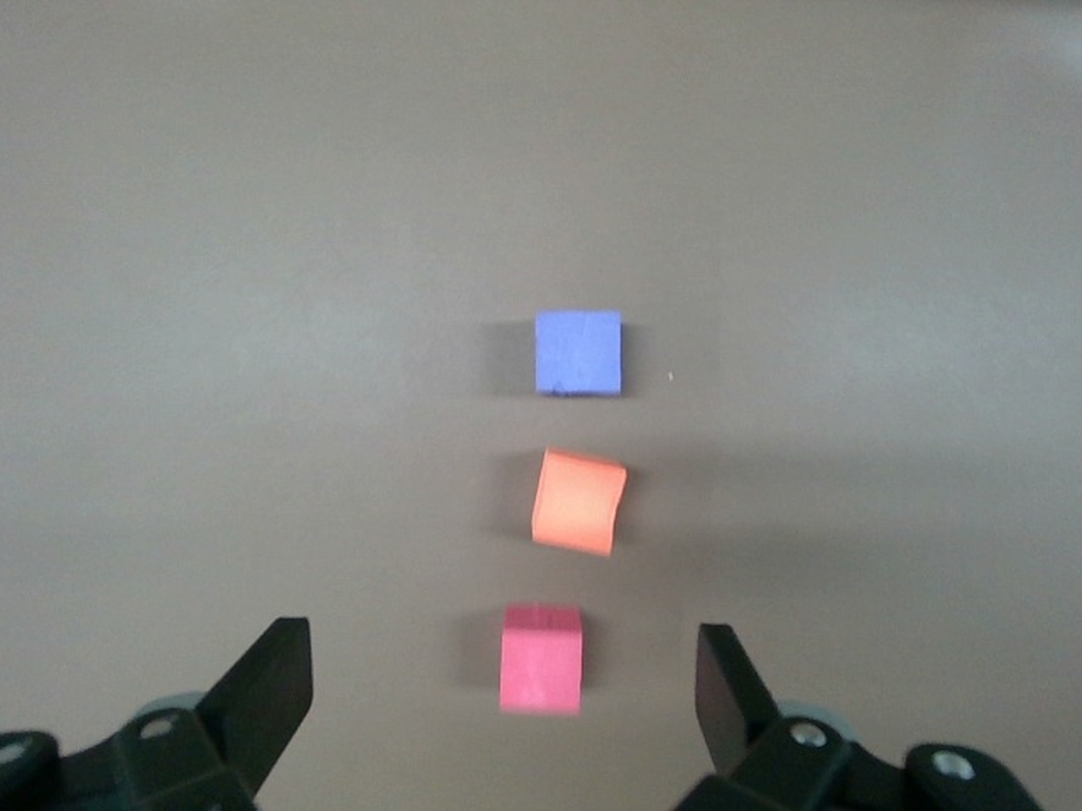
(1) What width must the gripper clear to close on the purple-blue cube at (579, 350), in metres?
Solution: 0.063 m
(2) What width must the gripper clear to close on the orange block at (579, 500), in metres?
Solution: 0.062 m
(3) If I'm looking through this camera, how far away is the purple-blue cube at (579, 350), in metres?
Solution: 0.480 m
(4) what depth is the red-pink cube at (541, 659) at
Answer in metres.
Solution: 0.486 m
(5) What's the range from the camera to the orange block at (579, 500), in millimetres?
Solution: 495 mm
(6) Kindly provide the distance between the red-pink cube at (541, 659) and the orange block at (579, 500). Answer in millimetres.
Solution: 121 mm
